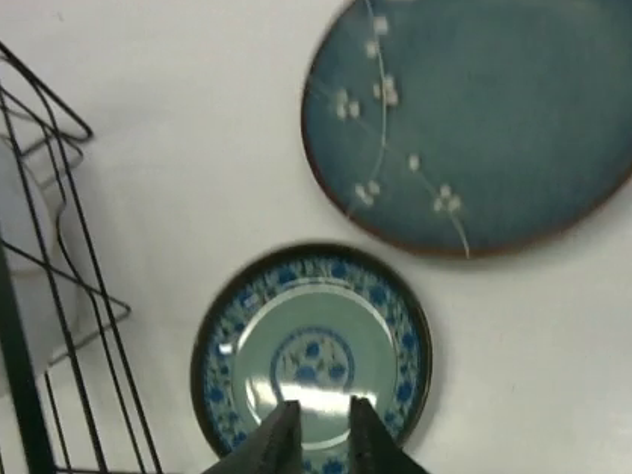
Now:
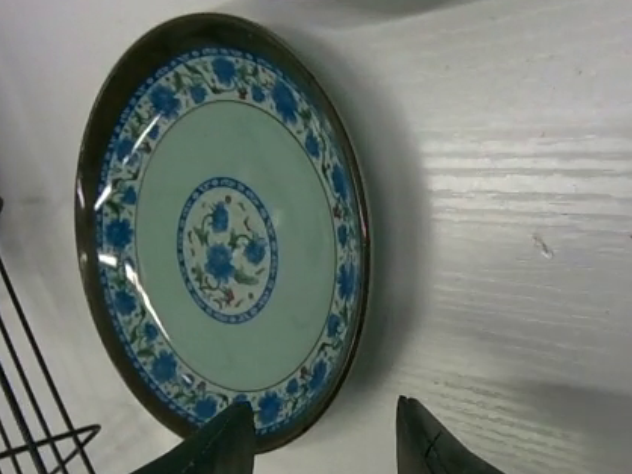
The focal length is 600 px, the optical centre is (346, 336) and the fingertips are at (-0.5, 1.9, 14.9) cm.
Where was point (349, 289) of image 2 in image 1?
[406, 397]
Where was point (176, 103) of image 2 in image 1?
[295, 281]
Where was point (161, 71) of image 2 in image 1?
[294, 262]
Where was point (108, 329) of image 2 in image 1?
[201, 409]
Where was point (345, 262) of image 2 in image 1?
[403, 383]
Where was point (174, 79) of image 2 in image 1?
[301, 268]
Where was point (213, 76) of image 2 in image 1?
[330, 273]
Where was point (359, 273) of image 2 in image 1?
[416, 389]
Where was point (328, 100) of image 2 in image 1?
[416, 301]
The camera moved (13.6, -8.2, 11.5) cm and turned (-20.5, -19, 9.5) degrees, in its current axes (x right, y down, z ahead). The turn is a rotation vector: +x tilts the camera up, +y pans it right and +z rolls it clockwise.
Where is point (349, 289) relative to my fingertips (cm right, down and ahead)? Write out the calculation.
Same point in image 1: (406, 397)
Lens distortion: small
Corrected for the turn = (406, 397) rotated by (20.5, 19, -9.5) degrees = (621, 142)
Disparity in x = 621 - 349 = 272 px
Pixels from centre = 621 - 346 = 275 px
Depth = (focal length * move right - pixels from centre * move ahead) / disparity = (600 * 13.6 - 275 * 11.5) / 272 = (8160 - 3162.5) / 272 = 4997.5 / 272 = 18.4 cm
Right of the camera = (x - centre x) * depth / focal length = (349 - 346) * 18.4 / 600 = 0.1 cm
Down from the camera = (y - centre y) * depth / focal length = (289 - 336) * 18.4 / 600 = -1.4 cm
Offset = (right, down, depth) - fingertips = (0.1, -1.4, 18.4) - (-0.5, 1.9, 14.9) = (0.6, -3.3, 3.5) cm
Is that point where the fingertips would close? no
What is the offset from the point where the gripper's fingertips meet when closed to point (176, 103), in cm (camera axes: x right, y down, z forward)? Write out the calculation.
Same point in image 1: (295, 281)
Lens distortion: small
Corrected for the turn = (295, 281) rotated by (20.5, 19, -9.5) degrees = (474, 34)
Disparity in x = 474 - 176 = 298 px
Pixels from centre = 474 - 346 = 128 px
Depth = (focal length * move right - pixels from centre * move ahead) / disparity = (600 * 13.6 - 128 * 11.5) / 298 = (8160 - 1472) / 298 = 6688 / 298 = 22.4 cm
Right of the camera = (x - centre x) * depth / focal length = (176 - 346) * 22.4 / 600 = -6.3 cm
Down from the camera = (y - centre y) * depth / focal length = (103 - 336) * 22.4 / 600 = -8.7 cm
Offset = (right, down, depth) - fingertips = (-6.3, -8.7, 22.4) - (-0.5, 1.9, 14.9) = (-5.8, -10.6, 7.5) cm
Is that point where the fingertips would close? no
